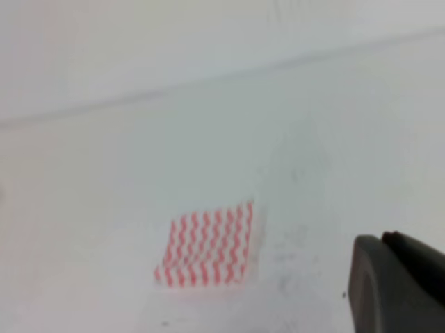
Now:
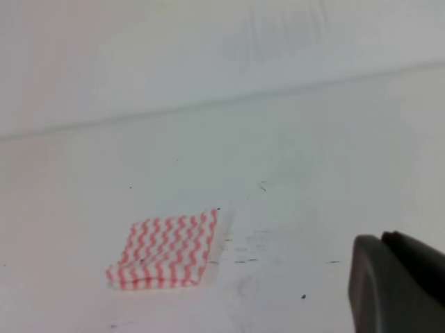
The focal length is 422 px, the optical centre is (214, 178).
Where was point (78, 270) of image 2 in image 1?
[127, 268]
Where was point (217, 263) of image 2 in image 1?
[257, 259]
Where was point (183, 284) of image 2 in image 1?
[227, 282]
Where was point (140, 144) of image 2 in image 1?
[168, 131]
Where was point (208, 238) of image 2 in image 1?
[246, 234]
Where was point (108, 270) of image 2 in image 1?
[155, 271]
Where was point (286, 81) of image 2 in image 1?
[311, 56]
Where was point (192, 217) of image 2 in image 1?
[229, 211]
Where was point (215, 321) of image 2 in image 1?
[261, 320]
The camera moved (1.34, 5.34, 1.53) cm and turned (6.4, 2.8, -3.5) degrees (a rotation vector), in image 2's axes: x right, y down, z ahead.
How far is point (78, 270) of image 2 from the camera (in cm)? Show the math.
Same point in image 1: (127, 268)
Lens distortion: small
With the camera's turn undone = (127, 268) rotated by (-6.4, -2.8, 3.5) degrees = (95, 314)
Disparity in y = 314 - 270 = 44 px
Pixels from centre = 314 - 178 = 136 px
Depth = (focal length · move down - pixels from centre · move ahead) / disparity = (422 · 5.34 - 136 · 1.53) / 44 = (2253.48 - 208.08) / 44 = 2045.4 / 44 = 46.5 cm
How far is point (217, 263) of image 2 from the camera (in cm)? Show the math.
Same point in image 1: (257, 259)
Lens distortion: small
With the camera's turn undone = (257, 259) rotated by (-6.4, -2.8, 3.5) degrees = (231, 311)
Disparity in y = 311 - 263 = 48 px
Pixels from centre = 311 - 178 = 133 px
Depth = (focal length · move down - pixels from centre · move ahead) / disparity = (422 · 5.34 - 133 · 1.53) / 48 = (2253.48 - 203.49) / 48 = 2049.99 / 48 = 42.7 cm
